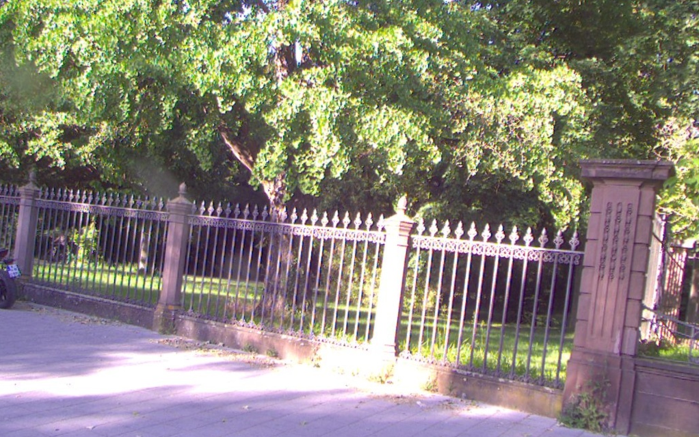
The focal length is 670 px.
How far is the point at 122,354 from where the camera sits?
326 inches

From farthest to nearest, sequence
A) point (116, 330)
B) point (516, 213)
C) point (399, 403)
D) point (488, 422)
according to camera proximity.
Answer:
1. point (516, 213)
2. point (116, 330)
3. point (399, 403)
4. point (488, 422)

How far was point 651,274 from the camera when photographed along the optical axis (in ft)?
24.2

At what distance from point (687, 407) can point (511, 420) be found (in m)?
1.69

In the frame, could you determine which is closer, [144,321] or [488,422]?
[488,422]

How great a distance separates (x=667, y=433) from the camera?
6.78 meters

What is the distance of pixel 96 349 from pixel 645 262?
6.51 metres

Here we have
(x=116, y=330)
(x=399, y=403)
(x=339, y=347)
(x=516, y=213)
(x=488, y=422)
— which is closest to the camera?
(x=488, y=422)

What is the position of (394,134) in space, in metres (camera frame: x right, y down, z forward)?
(0.58, -1.04, 8.93)

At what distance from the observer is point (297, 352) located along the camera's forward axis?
8935 mm

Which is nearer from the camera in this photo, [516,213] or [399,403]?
[399,403]

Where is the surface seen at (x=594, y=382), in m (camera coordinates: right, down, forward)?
(2.52, 1.64, 6.96)

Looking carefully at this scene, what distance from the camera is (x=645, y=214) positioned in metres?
7.07

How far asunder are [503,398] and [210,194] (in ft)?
85.8

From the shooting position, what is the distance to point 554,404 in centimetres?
734

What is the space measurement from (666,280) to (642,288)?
771cm

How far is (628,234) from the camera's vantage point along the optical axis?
7.10 metres

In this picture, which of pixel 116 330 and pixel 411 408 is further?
pixel 116 330

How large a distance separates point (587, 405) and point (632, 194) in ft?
7.04

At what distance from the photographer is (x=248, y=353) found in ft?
30.3

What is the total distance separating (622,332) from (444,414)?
1.98 meters

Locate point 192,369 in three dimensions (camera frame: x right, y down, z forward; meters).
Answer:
(-1.89, 1.74, 7.90)

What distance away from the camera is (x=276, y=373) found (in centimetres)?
813
